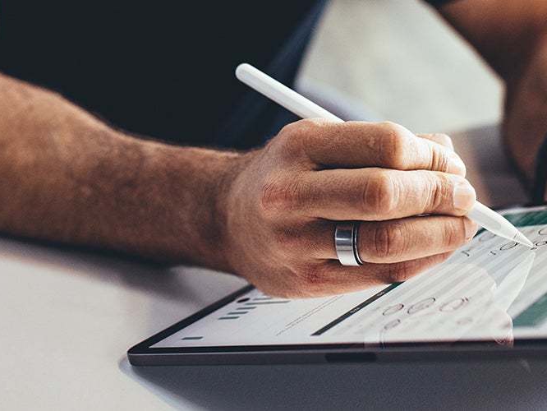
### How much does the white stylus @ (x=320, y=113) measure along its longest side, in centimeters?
approx. 15.7 cm

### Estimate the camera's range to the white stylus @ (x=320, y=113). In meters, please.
approx. 0.482 m

